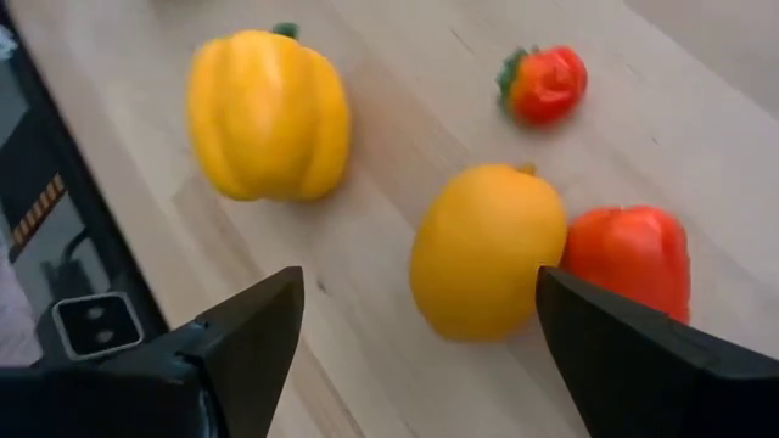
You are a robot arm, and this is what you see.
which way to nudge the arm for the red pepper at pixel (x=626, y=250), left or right right
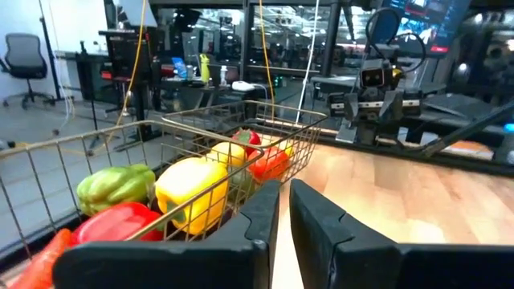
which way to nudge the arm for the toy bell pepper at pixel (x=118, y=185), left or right left
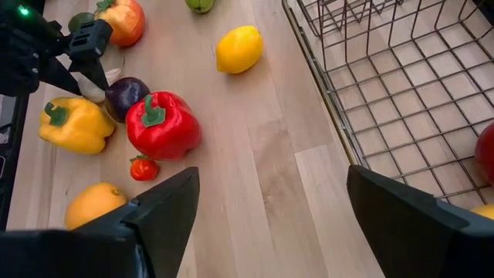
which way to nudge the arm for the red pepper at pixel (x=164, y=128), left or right left
